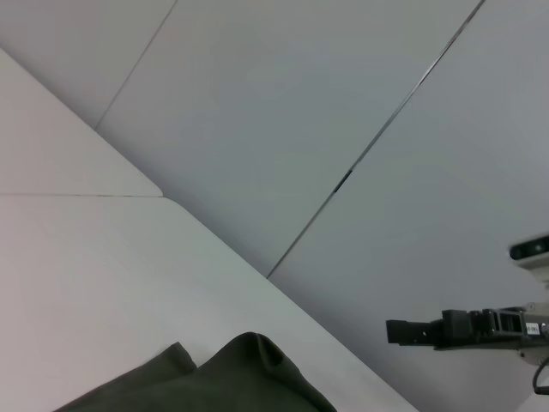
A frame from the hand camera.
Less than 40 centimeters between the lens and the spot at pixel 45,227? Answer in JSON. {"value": false}
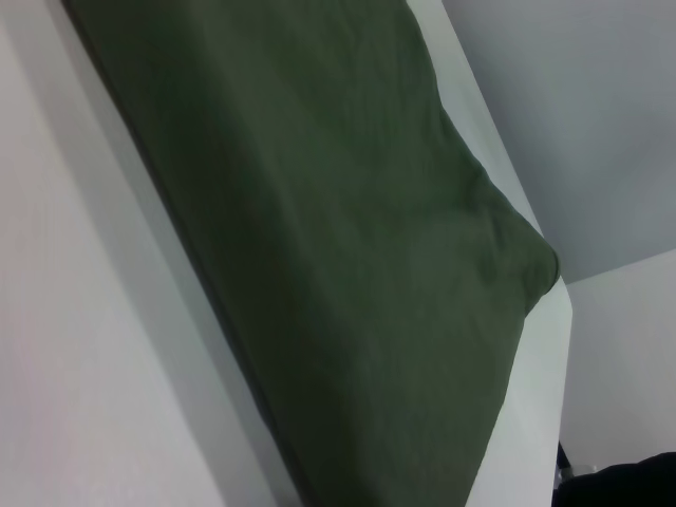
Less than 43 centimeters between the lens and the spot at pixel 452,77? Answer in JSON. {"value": false}
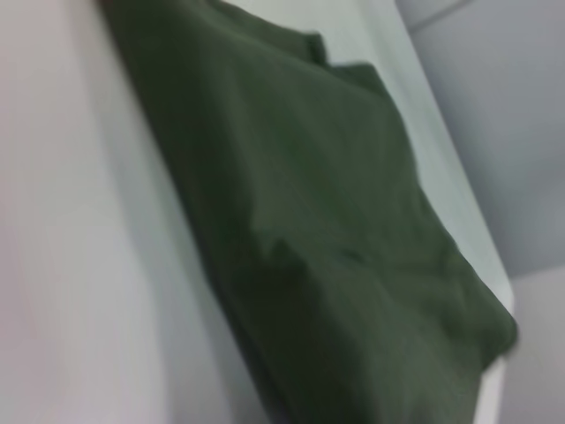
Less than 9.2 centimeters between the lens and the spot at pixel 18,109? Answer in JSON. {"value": false}
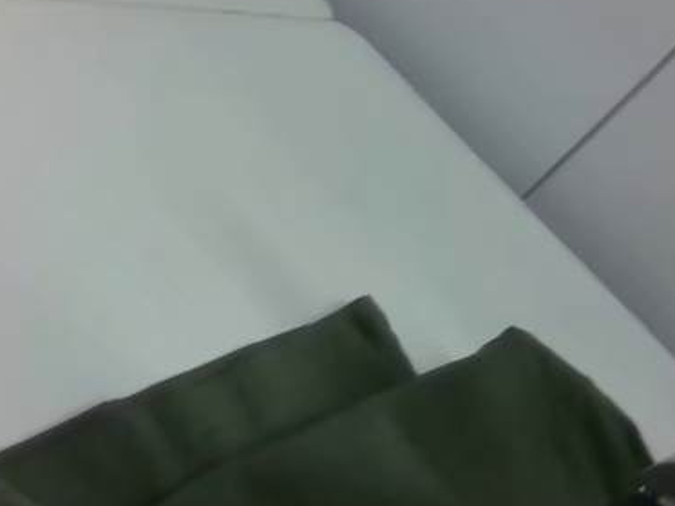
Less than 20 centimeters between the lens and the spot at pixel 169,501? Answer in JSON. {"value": false}
